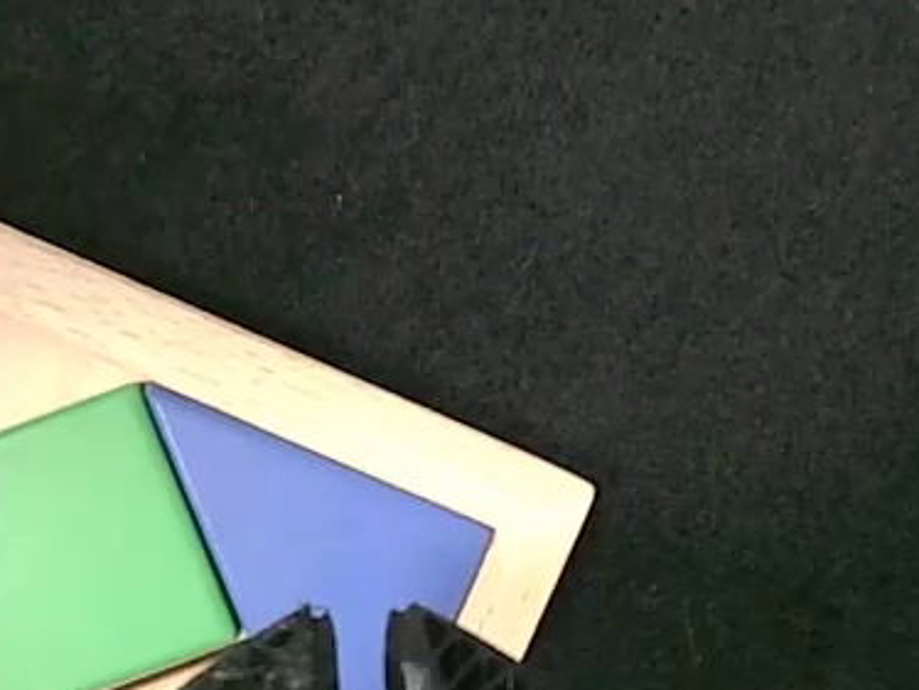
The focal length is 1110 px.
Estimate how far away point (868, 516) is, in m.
0.155
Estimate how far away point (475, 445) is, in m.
0.146
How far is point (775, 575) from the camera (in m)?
0.155
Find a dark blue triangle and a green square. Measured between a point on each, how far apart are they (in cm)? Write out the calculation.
Dark blue triangle: at (301, 529), depth: about 14.7 cm
Green square: at (50, 536), depth: about 14.3 cm
Offset across the image: about 3.2 cm
Depth offset = 14.7 - 14.3 = 0.4 cm
Total distance = sqrt(offset across the image^2 + depth offset^2) = sqrt(3.2^2 + 0.4^2) = 3.2 cm
